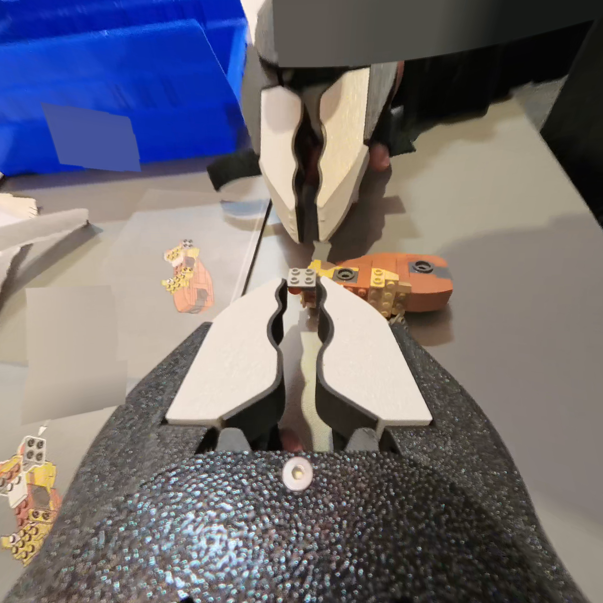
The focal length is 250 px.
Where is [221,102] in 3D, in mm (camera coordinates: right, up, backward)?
(-73, 181, -230)

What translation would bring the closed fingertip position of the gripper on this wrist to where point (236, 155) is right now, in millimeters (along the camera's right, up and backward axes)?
(-51, 106, -60)

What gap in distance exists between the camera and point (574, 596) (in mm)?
39

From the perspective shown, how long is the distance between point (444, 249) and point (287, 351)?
0.145m

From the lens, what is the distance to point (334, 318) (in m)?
0.097

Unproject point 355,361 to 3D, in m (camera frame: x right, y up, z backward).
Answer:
(0.017, -0.018, -0.079)

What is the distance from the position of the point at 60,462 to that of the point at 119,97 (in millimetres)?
278

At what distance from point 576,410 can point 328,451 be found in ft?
0.459

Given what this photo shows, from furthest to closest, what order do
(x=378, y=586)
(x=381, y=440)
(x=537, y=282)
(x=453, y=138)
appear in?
(x=453, y=138) > (x=537, y=282) > (x=381, y=440) > (x=378, y=586)

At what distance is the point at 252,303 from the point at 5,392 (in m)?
0.148

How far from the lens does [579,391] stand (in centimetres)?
14.5

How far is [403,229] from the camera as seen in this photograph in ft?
0.692

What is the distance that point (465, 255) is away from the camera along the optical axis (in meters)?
0.194

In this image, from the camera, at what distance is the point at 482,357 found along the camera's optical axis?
6.22 inches

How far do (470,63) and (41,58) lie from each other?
37.3cm

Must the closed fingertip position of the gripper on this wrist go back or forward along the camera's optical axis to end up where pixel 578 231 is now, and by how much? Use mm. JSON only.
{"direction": "forward", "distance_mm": 53}

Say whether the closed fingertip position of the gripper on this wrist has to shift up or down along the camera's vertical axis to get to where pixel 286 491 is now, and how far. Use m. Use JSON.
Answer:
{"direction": "down", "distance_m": 0.046}

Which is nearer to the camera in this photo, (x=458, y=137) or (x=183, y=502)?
(x=183, y=502)

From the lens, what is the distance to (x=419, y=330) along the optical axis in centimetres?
16.9

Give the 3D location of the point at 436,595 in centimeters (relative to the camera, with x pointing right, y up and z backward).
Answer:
(1.9, -4.2, -3.6)

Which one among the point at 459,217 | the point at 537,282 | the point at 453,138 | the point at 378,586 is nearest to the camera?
the point at 378,586

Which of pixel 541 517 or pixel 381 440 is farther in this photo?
pixel 541 517

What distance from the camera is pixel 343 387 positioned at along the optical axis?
0.231 ft

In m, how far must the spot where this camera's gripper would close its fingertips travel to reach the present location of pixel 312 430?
0.085

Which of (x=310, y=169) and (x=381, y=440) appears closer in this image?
(x=381, y=440)

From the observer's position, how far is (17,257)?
0.228 m

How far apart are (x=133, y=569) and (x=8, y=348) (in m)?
0.237
